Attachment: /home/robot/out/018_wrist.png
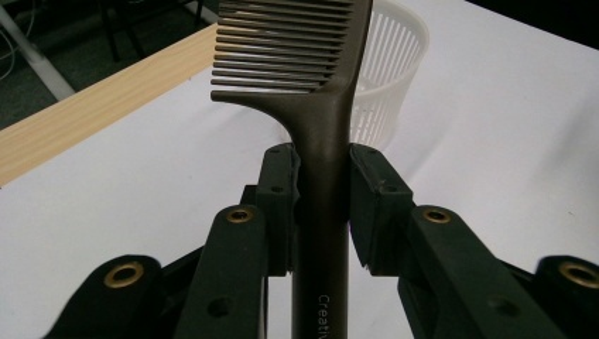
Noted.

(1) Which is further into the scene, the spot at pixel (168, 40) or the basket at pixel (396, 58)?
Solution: the spot at pixel (168, 40)
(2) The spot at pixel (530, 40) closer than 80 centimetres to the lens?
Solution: yes
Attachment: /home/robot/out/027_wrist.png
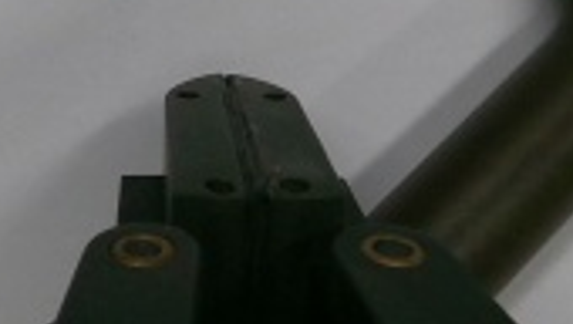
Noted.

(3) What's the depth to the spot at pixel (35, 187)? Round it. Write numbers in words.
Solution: eleven centimetres
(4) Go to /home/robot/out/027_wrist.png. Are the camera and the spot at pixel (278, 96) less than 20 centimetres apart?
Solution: yes
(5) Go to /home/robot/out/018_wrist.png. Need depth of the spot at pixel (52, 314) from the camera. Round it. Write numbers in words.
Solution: twenty-one centimetres
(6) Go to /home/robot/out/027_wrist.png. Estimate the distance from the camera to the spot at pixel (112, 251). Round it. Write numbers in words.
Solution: seven centimetres
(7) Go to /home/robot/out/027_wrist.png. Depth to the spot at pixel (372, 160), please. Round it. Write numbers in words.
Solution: twelve centimetres
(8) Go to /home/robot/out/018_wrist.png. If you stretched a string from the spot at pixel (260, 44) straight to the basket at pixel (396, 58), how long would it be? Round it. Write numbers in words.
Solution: twenty-three centimetres
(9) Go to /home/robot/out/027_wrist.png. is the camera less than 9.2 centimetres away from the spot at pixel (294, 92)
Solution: no
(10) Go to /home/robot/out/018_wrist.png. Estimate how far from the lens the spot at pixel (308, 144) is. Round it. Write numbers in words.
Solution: ten centimetres
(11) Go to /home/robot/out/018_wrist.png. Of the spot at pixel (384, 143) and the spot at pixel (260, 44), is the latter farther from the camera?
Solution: no
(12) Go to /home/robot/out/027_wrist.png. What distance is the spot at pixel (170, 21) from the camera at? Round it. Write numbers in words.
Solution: twelve centimetres
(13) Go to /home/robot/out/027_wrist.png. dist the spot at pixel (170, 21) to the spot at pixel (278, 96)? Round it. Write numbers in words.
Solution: two centimetres
